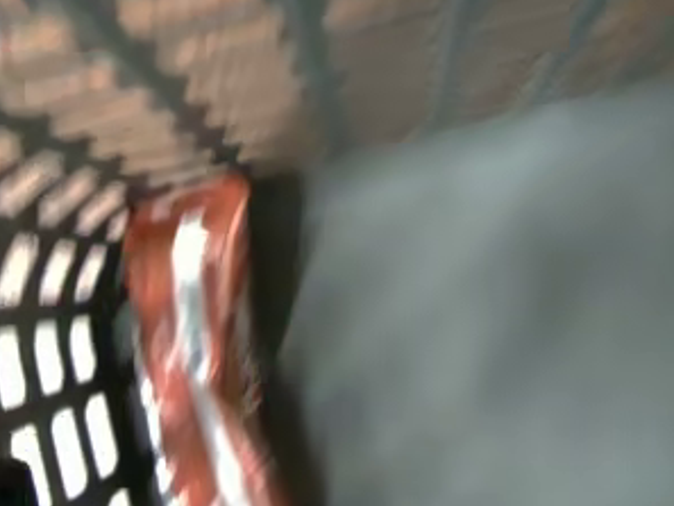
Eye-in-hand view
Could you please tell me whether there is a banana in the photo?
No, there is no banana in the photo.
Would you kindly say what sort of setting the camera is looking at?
Inside a slotted basket
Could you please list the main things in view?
A shiny wrapper, a dark slotted basket, and a smooth grey surface
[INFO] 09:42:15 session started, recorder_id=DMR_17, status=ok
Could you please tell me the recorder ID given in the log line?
DMR_17
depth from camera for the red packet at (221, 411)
about 25.5 cm
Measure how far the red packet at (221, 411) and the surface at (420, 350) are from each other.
about 8.2 cm
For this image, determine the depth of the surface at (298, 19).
about 16.2 cm
